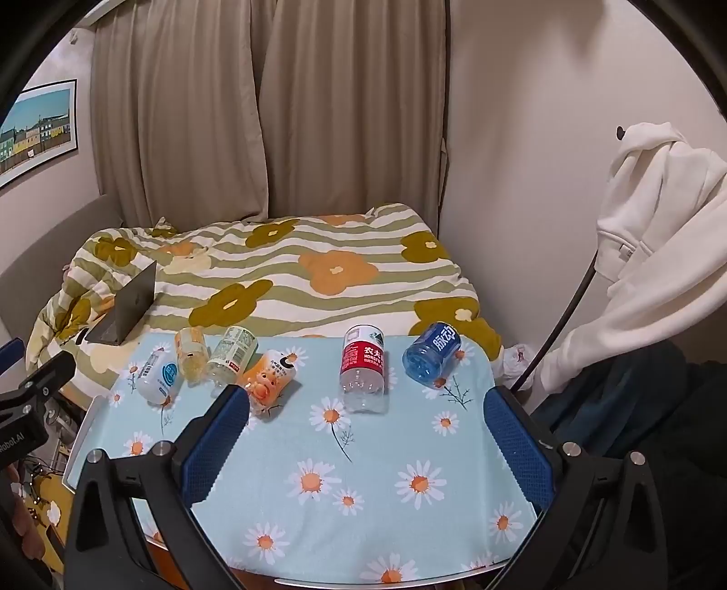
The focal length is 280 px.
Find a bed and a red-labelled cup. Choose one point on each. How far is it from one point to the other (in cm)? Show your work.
Bed: pixel (296, 277), depth: about 94.1 cm
Red-labelled cup: pixel (362, 370), depth: about 37.3 cm
Offset across the image: about 30.2 cm
Depth offset = 94.1 - 37.3 = 56.8 cm
Distance = sqrt(offset across the image^2 + depth offset^2) = sqrt(30.2^2 + 56.8^2) = 64.3 cm
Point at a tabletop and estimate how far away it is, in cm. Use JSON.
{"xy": [386, 522], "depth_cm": 25.6}
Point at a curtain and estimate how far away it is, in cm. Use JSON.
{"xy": [273, 105], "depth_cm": 110.3}
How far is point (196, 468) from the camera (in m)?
0.064
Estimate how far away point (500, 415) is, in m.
0.095
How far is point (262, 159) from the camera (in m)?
1.214
